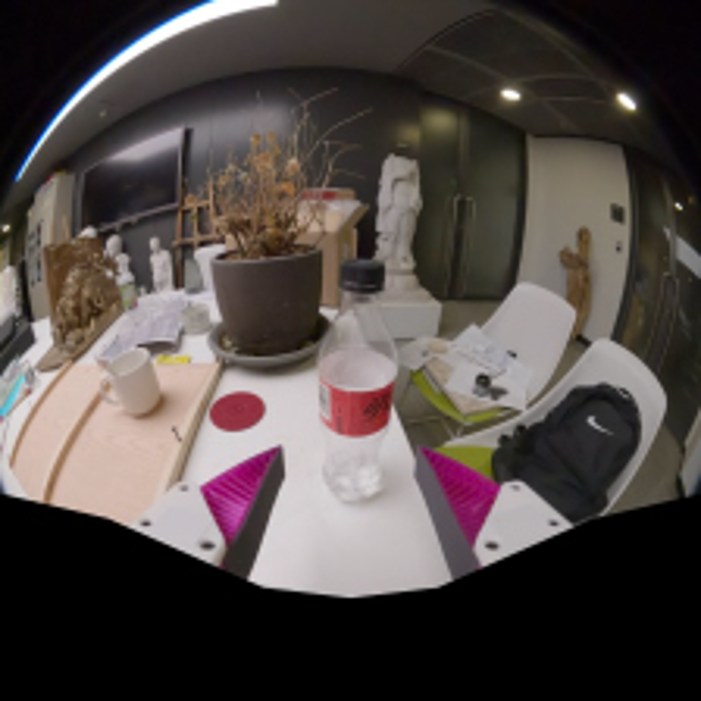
**Which has the larger distance to the camera, the point at 173,158 or the point at 239,226?**
the point at 173,158

**Which of the point at 367,558 and the point at 439,270 is the camera farther from?**
the point at 439,270

**Say the depth of the point at 533,233. Answer in centimetres.**
283 cm

**How far off is the point at 402,289 from whoever took this picture (centimetres)?**
222 cm

**Say the depth of the point at 474,330. Answer in centimetres.**
114 cm

